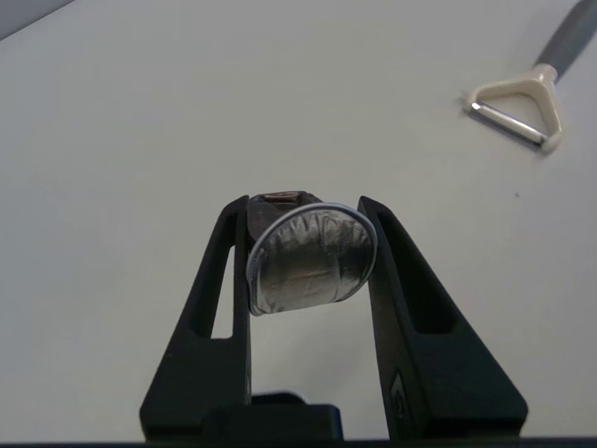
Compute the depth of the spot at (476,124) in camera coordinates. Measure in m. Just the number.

0.288

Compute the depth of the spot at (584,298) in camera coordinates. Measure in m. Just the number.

0.231

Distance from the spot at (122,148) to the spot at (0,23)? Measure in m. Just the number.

0.175

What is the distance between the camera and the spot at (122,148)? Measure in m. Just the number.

0.285

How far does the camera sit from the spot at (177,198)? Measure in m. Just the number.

0.265

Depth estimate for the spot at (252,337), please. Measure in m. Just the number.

0.223

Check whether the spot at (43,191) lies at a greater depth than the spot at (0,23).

no

